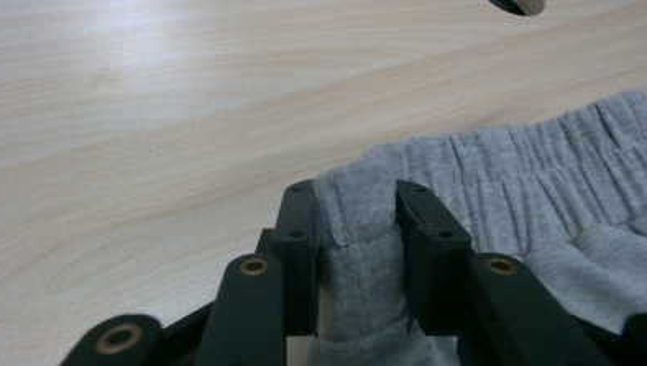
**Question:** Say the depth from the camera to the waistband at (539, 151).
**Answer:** Somewhere near 159 millimetres.

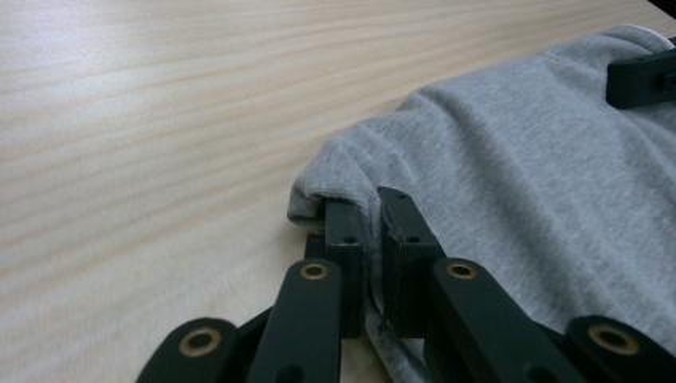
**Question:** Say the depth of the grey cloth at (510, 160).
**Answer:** Somewhere near 119 millimetres.

